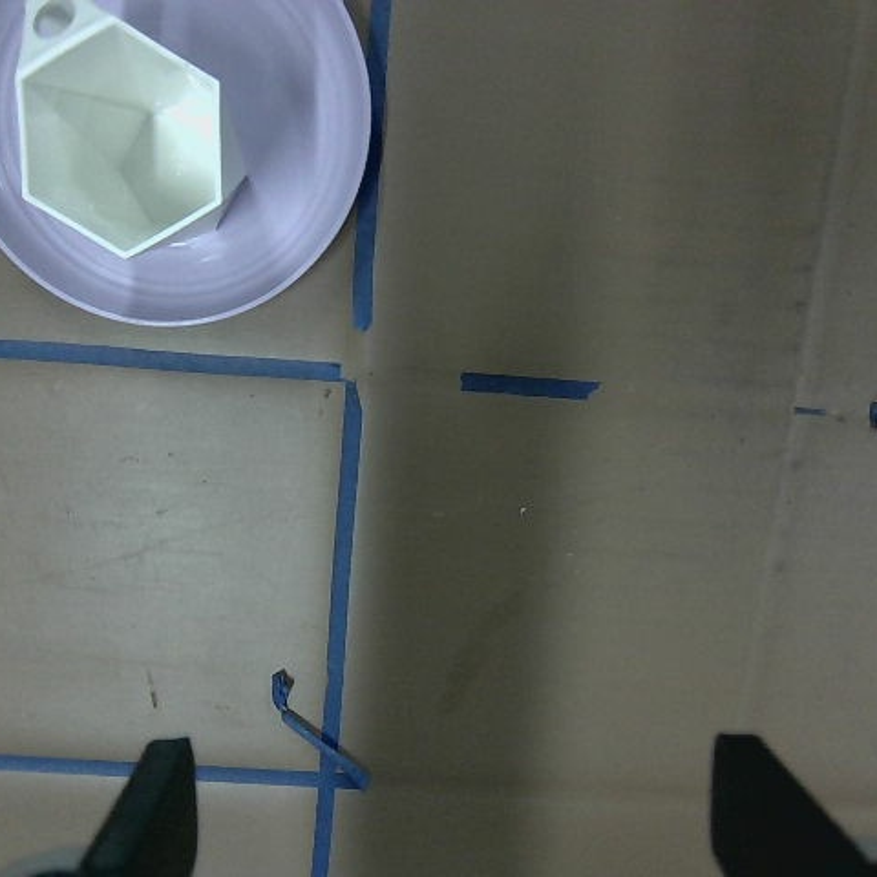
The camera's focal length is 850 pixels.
Operator: State the distance between the gripper fingertips and the plate near column 295, row 200. [m] Answer in JSON.
Robot: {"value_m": 0.320}
Operator: How far in the gripper's pointing direction does the cup near column 125, row 141 lie beyond the fingertips (m)? Answer in JSON.
Robot: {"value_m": 0.274}
Operator: How far apart sideways are the gripper tips and the cup near column 125, row 141, and in what direction (m)? Answer in JSON. Use signs: + is right.
Robot: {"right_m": -0.144}
